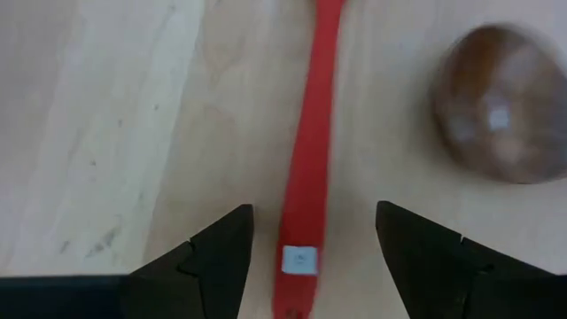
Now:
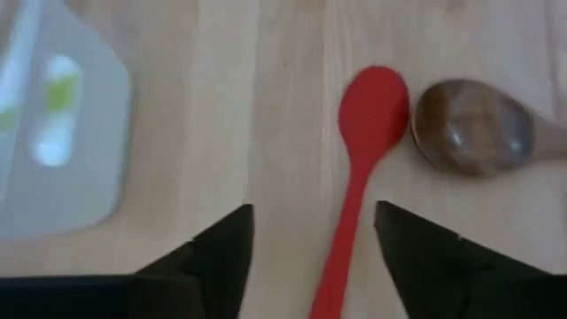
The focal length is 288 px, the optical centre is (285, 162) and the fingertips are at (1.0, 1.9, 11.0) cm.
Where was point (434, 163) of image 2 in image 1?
[458, 150]
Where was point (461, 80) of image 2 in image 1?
[523, 34]
